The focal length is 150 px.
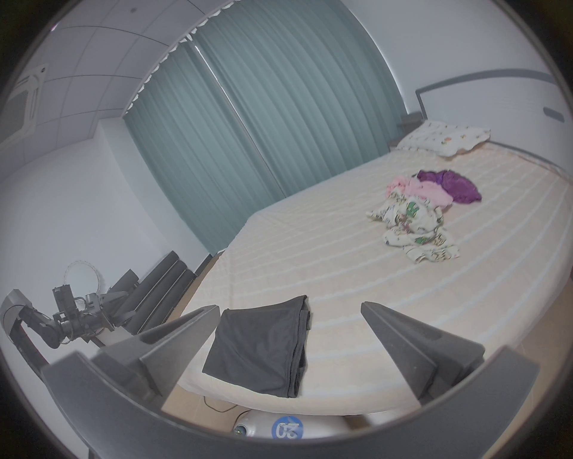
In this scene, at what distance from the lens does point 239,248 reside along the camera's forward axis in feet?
3.29

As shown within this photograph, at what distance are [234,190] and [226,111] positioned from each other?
96.0 cm

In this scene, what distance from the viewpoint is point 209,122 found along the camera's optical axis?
1476mm

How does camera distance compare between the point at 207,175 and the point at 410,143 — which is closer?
the point at 410,143

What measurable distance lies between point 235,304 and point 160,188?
2.43 m

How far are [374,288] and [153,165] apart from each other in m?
2.88

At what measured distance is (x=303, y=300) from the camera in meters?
0.40

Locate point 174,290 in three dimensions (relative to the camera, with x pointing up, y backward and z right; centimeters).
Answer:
(-81.3, -171.6, -150.5)

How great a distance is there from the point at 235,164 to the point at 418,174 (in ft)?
5.82

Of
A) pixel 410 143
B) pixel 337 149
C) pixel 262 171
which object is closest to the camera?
pixel 410 143

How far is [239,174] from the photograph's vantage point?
5.853 feet

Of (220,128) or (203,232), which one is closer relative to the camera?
(220,128)

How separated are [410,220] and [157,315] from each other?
2.39 metres

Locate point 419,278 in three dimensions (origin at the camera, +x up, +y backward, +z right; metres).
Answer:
(-0.114, -0.286, 0.313)

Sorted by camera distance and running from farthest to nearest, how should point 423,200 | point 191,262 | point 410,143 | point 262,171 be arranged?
1. point 191,262
2. point 262,171
3. point 410,143
4. point 423,200

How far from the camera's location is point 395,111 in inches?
46.75

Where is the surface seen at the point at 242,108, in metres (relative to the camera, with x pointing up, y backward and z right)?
(1.304, -1.368, -0.474)

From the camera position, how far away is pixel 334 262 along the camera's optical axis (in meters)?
0.48

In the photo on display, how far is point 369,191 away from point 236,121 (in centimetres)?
157.6

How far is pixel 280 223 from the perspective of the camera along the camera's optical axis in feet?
3.29

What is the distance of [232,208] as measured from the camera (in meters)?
2.04

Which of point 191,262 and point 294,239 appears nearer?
point 294,239

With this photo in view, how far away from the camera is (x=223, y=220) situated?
2170 mm
